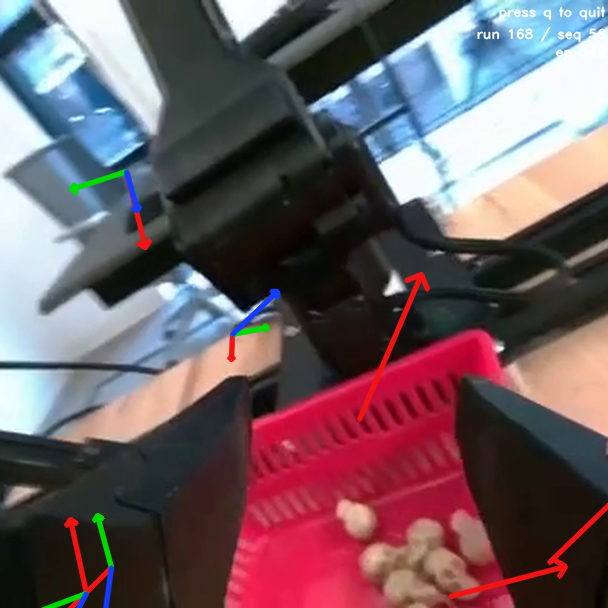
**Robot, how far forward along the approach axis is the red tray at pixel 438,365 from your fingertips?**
Approximately 9.3 cm.

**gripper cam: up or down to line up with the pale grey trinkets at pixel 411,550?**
Move the hand down.

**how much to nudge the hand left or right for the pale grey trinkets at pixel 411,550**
2.7 cm to the right, more or less.

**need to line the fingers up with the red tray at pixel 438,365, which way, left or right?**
That's right.

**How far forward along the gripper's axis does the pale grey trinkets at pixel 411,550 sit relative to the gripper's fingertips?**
Roughly 6.3 cm ahead of the tips.

